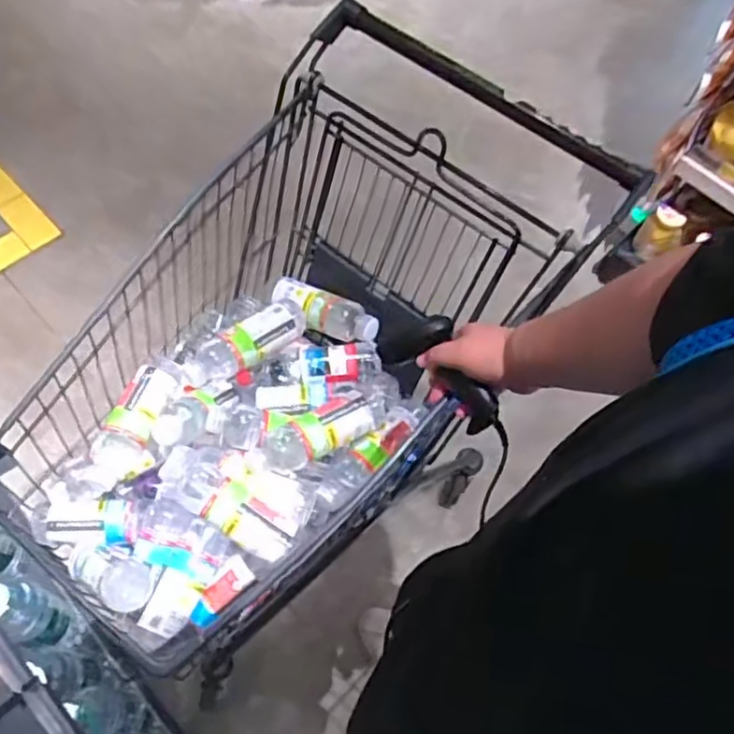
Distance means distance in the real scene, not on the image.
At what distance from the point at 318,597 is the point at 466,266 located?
2.854 feet

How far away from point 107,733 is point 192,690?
31.4 centimetres

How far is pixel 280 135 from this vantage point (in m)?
0.973

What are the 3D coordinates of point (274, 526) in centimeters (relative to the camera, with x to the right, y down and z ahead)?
(-12.2, 21.1, 82.3)

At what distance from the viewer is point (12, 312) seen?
5.860ft

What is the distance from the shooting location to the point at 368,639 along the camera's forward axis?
55.89 inches

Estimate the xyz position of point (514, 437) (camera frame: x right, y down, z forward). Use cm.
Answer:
(33.5, 16.9, 150.7)

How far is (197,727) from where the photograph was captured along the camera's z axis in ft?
4.189

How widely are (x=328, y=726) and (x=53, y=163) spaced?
1.733 metres

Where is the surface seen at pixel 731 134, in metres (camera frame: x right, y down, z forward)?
(0.773, -0.487, 1.483)

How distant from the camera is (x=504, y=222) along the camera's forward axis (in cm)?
86.9

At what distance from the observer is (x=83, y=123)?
1.971 m

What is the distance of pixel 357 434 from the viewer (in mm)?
908

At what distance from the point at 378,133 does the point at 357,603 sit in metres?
1.012

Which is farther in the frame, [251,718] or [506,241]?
[251,718]

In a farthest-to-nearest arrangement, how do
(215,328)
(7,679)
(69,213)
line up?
(69,213), (215,328), (7,679)

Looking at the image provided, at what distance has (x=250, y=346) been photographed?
994mm

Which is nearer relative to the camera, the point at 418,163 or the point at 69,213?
the point at 418,163

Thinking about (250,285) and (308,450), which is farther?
(250,285)

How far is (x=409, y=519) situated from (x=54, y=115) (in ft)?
5.136

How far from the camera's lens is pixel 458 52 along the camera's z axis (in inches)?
94.83

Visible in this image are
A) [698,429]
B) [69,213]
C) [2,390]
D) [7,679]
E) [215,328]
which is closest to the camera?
[698,429]

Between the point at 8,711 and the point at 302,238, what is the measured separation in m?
0.815
